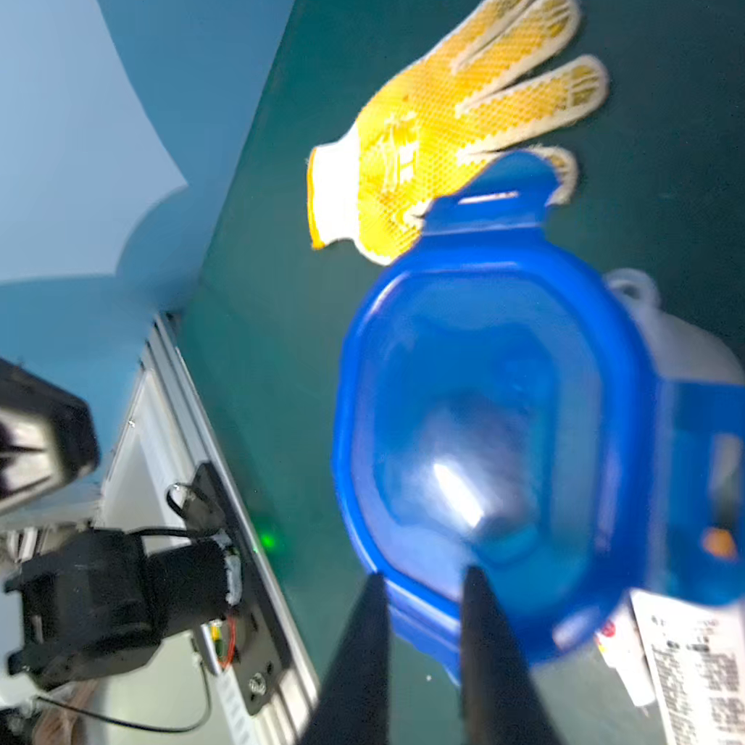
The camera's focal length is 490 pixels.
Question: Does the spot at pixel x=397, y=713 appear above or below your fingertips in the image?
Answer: below

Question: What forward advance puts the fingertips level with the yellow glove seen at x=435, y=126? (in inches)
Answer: 10.7

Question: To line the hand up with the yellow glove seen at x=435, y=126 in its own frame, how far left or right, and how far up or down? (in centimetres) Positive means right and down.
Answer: (+1.1, -5.6)

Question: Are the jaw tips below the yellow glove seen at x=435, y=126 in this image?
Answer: yes

